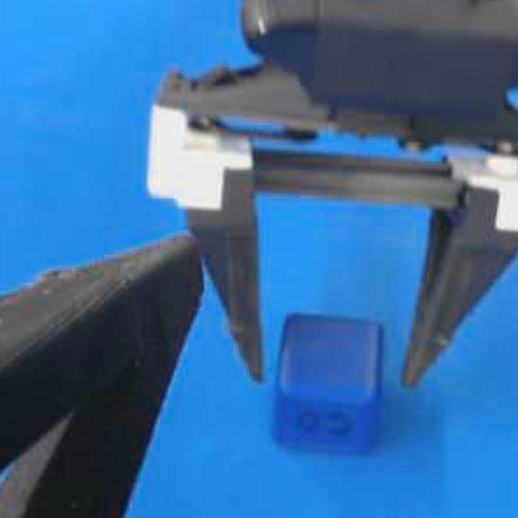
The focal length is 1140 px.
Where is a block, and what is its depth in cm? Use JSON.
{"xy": [327, 380], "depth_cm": 43.6}
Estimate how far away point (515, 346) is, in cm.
51.3
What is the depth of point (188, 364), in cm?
47.9
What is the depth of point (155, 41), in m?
0.65
